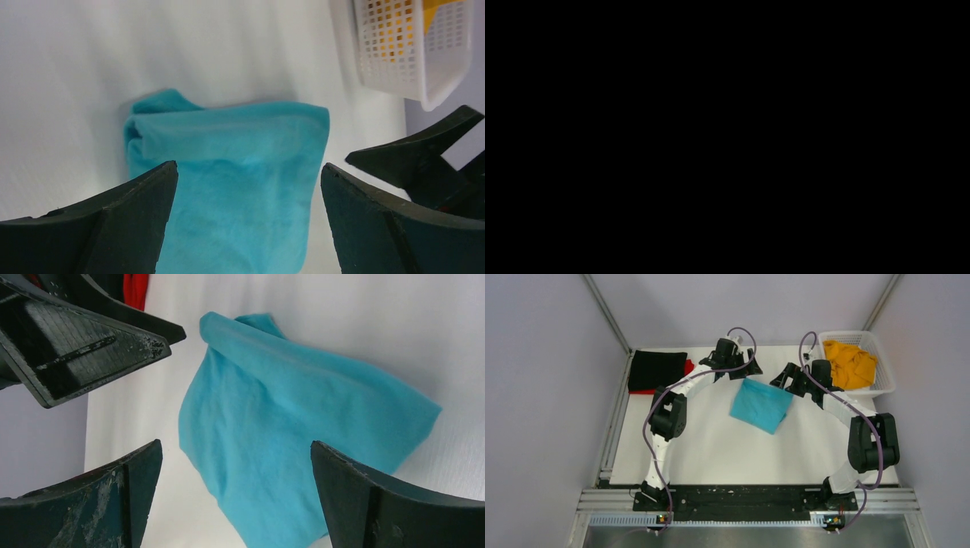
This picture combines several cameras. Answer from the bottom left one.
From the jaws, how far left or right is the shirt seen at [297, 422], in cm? 5.7 centimeters to the right
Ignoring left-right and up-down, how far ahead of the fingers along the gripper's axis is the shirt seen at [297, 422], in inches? 2.6 inches
